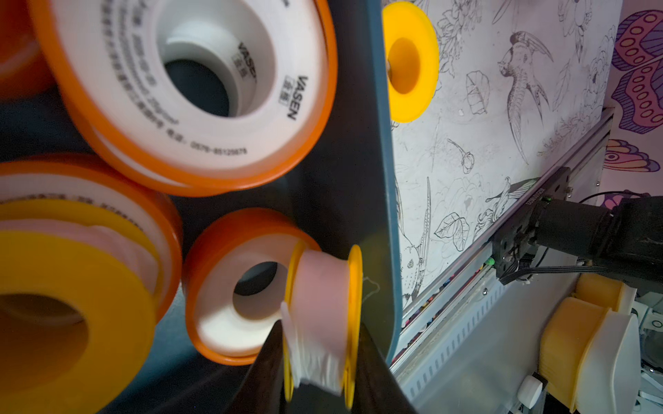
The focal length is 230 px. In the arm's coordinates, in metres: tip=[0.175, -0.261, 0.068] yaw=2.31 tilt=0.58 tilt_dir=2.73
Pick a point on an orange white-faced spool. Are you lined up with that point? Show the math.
Orange white-faced spool: at (72, 188)
Where the gripper would land: (280, 279)
Offset right in the image ~ -0.071 m
Offset up in the image ~ 0.059 m
Image right, in the arm's axes = (cos(yaw), sin(yaw)) = (cos(2.31), sin(2.31)) = (-0.674, 0.739)
Image up, in the arm's axes = (-sin(yaw), cos(yaw)) = (-0.739, -0.674)
Move = offset right * image right + offset up * image up = -0.071 * (-0.674, 0.739) + 0.059 * (-0.739, -0.674) = (0.004, -0.092) m
Target = tip + move = (0.175, -0.261) + (0.004, -0.092) = (0.179, -0.353) m
Length of the move = sqrt(0.004**2 + (-0.092)**2) = 0.092 m
Lined up (within 0.02 m)? 0.092 >= 0.02, so no
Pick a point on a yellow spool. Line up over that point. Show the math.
Yellow spool: at (411, 38)
Where the gripper would land: (280, 279)
Offset right in the image ~ 0.078 m
Offset up in the image ~ 0.125 m
Image right, in the arm's axes = (cos(yaw), sin(yaw)) = (cos(2.31), sin(2.31)) = (-0.674, 0.739)
Image up, in the arm's axes = (-sin(yaw), cos(yaw)) = (-0.739, -0.674)
Move = offset right * image right + offset up * image up = 0.078 * (-0.674, 0.739) + 0.125 * (-0.739, -0.674) = (-0.145, -0.027) m
Target = tip + move = (0.175, -0.261) + (-0.145, -0.027) = (0.030, -0.288) m
Length of the move = sqrt((-0.145)**2 + (-0.027)**2) = 0.147 m
Lined up before moving (within 0.02 m)? 0.147 >= 0.02, so no
